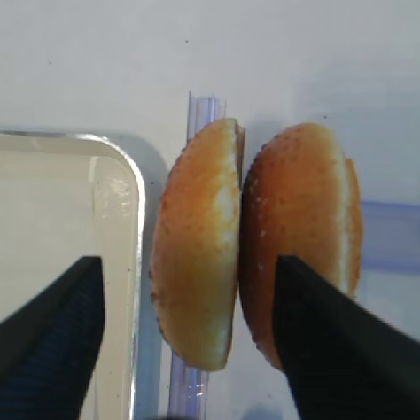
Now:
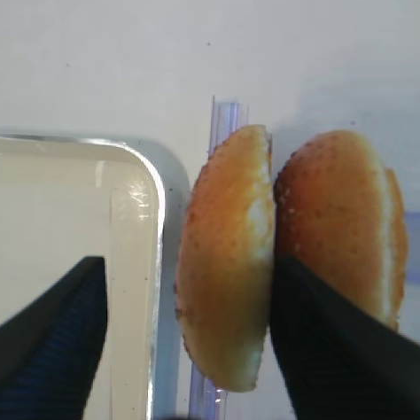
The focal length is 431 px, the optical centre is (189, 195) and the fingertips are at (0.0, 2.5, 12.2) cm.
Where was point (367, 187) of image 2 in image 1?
[326, 175]
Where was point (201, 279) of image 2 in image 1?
[172, 263]
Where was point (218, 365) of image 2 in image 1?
[189, 344]
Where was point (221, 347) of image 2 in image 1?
[190, 327]
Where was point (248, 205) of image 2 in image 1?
[215, 192]
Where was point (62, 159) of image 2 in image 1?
[48, 154]
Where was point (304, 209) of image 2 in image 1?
[270, 197]
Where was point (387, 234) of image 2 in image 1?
[344, 219]
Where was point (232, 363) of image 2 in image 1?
[202, 342]
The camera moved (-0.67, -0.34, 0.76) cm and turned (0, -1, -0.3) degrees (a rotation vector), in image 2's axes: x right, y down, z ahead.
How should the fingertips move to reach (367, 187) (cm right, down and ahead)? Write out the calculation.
Same point in image 1: (326, 175)
Lens distortion: small
Without the rotation = (326, 175) rotated by (0, 1, 0.3) degrees = (334, 176)
Disparity in x = 334 - 367 = -33 px
Pixels from centre = 334 - 189 = 145 px
Depth = (focal length * move right - pixels from centre * move ahead) / disparity = (431 * (-0.67) - 145 * 0.76) / (-33) = (-288.77 - 110.2) / (-33) = -398.97 / (-33) = 12.1 cm
Right of the camera = (x - centre x) * depth / focal length = (367 - 189) * 12.1 / 431 = 5.0 cm
Down from the camera = (y - centre y) * depth / focal length = (187 - 195) * 12.1 / 431 = -0.2 cm
From the fingertips = (right, down, depth) - fingertips = (5.0, -0.2, 12.1) - (0.0, 2.5, 12.2) = (5.0, -2.7, -0.1) cm
Would the fingertips close on that exact spot? no
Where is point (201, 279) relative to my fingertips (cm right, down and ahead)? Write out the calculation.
Same point in image 1: (172, 263)
Lens distortion: small
Without the rotation = (172, 263) rotated by (0, 1, 0.3) degrees = (179, 263)
Disparity in x = 179 - 201 = -22 px
Pixels from centre = 179 - 189 = -10 px
Depth = (focal length * move right - pixels from centre * move ahead) / disparity = (431 * (-0.67) - (-10) * 0.76) / (-22) = (-288.77 - (-7.6)) / (-22) = -281.17 / (-22) = 12.8 cm
Right of the camera = (x - centre x) * depth / focal length = (201 - 189) * 12.8 / 431 = 0.4 cm
Down from the camera = (y - centre y) * depth / focal length = (279 - 195) * 12.8 / 431 = 2.5 cm
From the fingertips = (right, down, depth) - fingertips = (0.4, 2.5, 12.8) - (0.0, 2.5, 12.2) = (0.4, 0.0, 0.6) cm
Would the fingertips close on that exact spot? maybe
